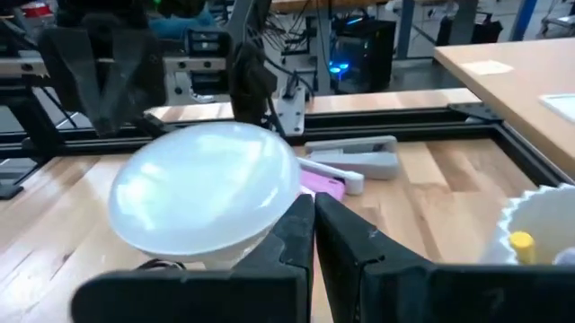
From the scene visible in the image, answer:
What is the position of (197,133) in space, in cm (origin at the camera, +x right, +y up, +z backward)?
(-5.1, 1.6, -16.6)

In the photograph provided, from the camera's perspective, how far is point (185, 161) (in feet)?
0.49

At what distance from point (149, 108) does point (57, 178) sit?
33.6cm

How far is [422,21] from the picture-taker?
9.364ft

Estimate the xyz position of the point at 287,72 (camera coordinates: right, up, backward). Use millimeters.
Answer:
(1, 170, -560)

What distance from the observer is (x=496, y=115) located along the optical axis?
0.42m

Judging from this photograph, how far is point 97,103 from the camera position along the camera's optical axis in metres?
0.16

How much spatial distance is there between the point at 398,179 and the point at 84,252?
0.38 meters

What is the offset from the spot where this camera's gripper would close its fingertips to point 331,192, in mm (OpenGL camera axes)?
(38, -17, -221)

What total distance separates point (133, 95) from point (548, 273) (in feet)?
0.69

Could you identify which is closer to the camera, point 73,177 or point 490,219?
point 490,219

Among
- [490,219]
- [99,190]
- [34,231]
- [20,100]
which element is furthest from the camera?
[99,190]

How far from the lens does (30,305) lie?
10.75 inches

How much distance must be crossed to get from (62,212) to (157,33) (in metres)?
0.30

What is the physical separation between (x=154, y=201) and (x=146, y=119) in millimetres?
355

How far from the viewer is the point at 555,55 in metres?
0.66

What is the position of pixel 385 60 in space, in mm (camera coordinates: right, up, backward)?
(702, 717, -2077)

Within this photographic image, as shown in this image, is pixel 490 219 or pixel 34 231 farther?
pixel 34 231

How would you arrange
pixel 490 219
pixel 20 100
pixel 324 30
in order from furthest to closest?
pixel 324 30
pixel 490 219
pixel 20 100

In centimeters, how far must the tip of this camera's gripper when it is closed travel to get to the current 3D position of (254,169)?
4.5

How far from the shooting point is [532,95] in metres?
0.52

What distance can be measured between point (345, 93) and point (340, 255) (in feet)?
6.96

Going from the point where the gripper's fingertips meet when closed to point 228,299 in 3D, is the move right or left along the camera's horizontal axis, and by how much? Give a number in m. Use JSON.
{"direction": "left", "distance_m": 0.017}

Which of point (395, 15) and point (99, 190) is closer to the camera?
point (99, 190)

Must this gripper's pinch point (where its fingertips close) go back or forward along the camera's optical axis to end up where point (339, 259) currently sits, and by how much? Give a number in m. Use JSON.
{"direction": "back", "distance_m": 0.037}

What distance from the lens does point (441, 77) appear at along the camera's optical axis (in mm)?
2221

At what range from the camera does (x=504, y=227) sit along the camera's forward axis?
5.90 inches
